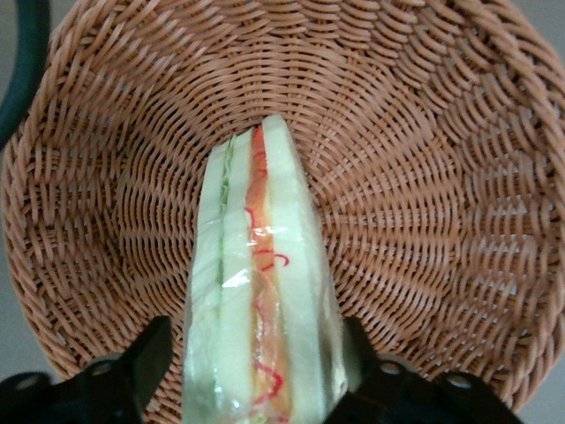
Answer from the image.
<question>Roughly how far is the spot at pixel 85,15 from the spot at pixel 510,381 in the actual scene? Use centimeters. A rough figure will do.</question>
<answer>26cm</answer>
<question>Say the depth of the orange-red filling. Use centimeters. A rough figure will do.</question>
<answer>12cm</answer>
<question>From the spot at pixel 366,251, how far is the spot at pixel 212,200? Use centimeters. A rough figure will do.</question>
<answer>10cm</answer>
